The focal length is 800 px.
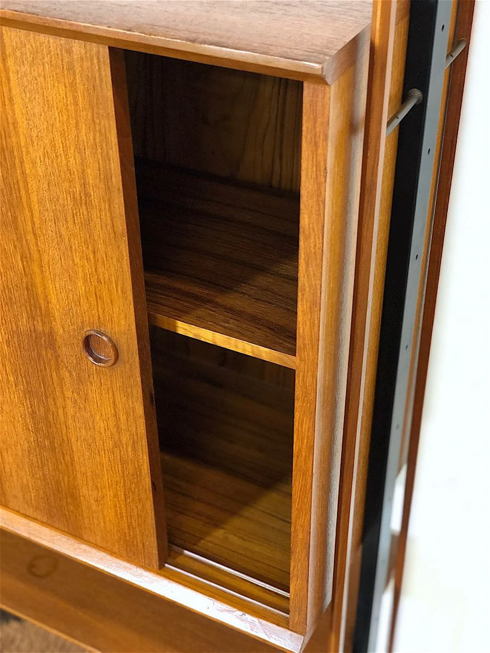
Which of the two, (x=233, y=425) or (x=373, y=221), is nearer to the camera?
(x=373, y=221)

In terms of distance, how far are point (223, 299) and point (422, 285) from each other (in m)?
0.25

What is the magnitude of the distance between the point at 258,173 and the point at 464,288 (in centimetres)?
25

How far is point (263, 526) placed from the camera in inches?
32.6

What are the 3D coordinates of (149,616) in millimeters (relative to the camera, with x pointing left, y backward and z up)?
(127, -1064, -386)

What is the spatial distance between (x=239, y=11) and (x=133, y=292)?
22 centimetres

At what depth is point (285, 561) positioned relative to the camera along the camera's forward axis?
78 centimetres

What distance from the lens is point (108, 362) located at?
662 mm

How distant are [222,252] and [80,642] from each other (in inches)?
23.7

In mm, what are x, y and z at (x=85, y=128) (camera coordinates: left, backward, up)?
(110, -551, 136)

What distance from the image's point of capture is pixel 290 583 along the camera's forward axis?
702 mm

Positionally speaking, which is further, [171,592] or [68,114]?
[171,592]

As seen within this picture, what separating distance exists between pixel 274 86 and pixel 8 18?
353 millimetres

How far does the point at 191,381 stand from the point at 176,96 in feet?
1.17

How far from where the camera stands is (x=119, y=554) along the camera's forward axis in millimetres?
793

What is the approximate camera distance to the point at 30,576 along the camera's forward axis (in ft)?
3.70

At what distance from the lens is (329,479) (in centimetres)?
68

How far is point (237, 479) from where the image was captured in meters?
0.89

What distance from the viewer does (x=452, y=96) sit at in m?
0.73

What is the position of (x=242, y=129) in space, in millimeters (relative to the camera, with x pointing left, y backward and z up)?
(2, -866, 213)

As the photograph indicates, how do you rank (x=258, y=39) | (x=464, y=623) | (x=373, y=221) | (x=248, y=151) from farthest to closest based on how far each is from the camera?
(x=464, y=623) > (x=248, y=151) > (x=373, y=221) > (x=258, y=39)

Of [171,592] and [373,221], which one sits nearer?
[373,221]

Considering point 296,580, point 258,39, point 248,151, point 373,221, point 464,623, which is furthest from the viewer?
point 464,623
